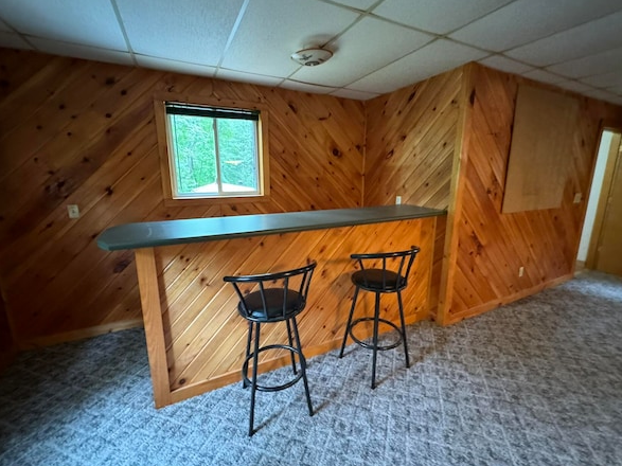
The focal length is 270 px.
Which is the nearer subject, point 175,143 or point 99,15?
point 99,15

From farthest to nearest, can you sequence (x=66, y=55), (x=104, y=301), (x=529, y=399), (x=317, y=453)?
(x=104, y=301) → (x=66, y=55) → (x=529, y=399) → (x=317, y=453)

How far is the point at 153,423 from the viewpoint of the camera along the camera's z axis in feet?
5.54

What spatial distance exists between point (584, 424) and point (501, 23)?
8.21 ft

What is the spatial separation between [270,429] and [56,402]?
1453 mm

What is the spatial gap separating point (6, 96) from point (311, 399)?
10.5 feet

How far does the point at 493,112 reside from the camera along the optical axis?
243 cm

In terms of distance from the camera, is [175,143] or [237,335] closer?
[237,335]

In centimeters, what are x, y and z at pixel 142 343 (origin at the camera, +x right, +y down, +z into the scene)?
(-150, 99, 248)

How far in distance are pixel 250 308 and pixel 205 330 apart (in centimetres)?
49

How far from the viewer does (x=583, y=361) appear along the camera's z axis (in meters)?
2.15

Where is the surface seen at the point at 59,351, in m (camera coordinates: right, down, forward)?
(-2.15, 1.01, 2.39)

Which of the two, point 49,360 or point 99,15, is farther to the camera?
point 49,360

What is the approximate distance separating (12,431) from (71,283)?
1.17 meters

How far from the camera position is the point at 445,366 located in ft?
6.94

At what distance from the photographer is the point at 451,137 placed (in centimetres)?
240

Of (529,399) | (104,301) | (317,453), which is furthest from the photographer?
(104,301)

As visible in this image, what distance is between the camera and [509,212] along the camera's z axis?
2802mm

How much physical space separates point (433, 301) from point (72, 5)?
350 centimetres

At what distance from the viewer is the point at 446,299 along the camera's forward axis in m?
2.63

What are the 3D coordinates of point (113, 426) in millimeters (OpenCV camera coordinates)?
(-1174, 1152, 1671)

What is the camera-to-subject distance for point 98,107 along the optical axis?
93.6 inches

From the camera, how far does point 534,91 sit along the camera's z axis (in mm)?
2609
